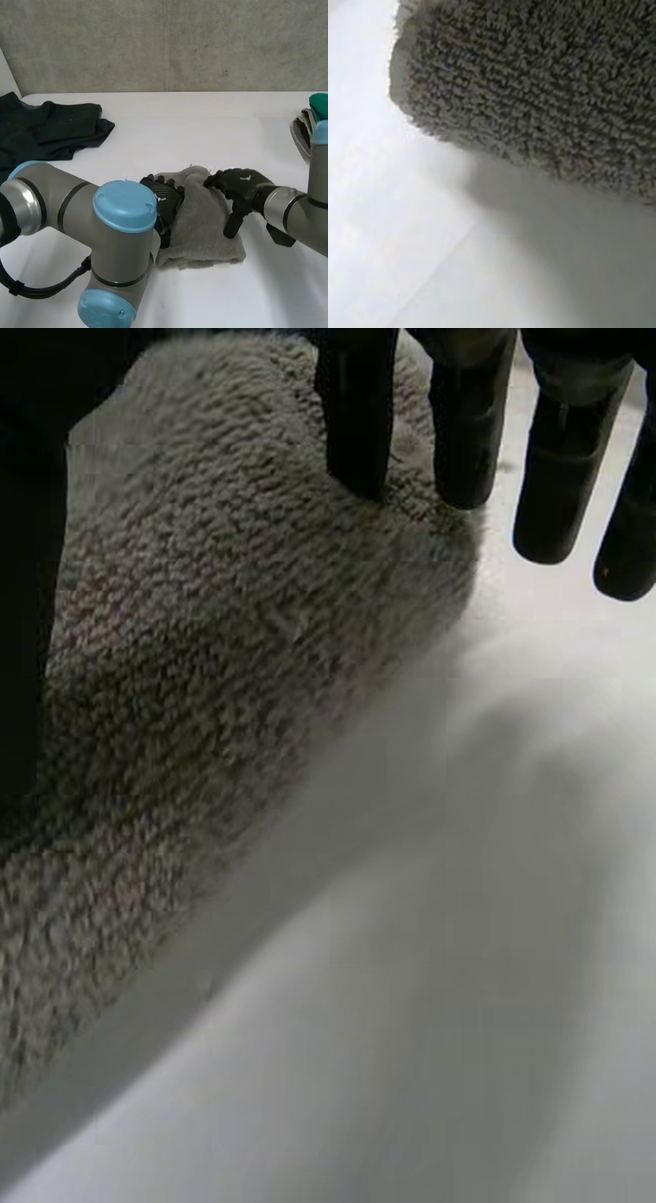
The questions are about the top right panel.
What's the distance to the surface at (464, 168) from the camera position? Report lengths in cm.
~20.7 cm
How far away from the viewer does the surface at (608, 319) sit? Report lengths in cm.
~13.0 cm
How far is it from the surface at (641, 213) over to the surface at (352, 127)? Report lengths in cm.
~18.5 cm
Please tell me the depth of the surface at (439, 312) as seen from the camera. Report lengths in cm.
~16.8 cm
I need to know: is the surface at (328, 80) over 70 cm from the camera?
no
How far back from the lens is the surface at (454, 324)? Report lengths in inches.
~6.3 in
